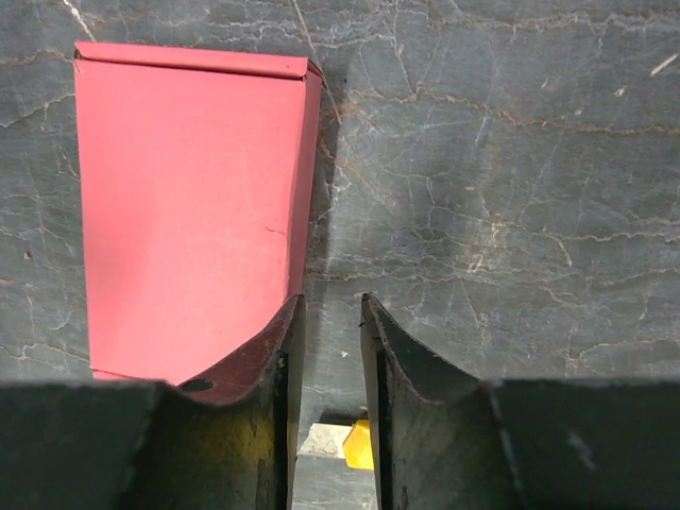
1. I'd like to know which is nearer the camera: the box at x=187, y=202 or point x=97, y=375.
the box at x=187, y=202
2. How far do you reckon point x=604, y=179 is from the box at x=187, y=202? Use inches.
about 5.5 inches
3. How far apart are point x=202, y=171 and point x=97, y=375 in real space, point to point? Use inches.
about 3.9 inches
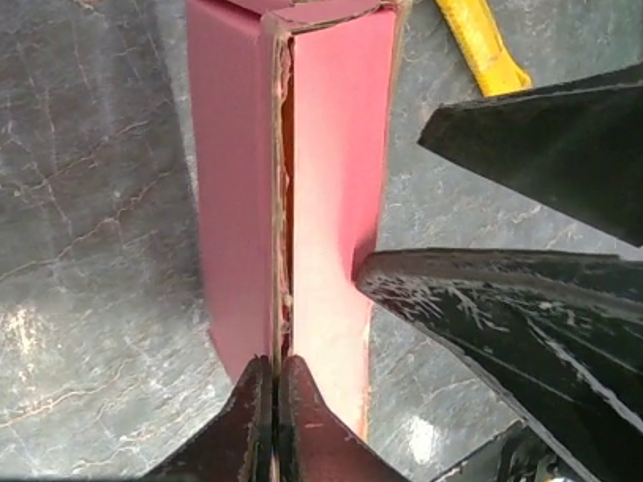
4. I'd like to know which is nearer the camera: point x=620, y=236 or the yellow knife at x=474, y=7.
point x=620, y=236
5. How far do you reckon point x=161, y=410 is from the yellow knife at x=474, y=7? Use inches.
about 9.0 inches
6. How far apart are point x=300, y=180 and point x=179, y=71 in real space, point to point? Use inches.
about 4.1 inches
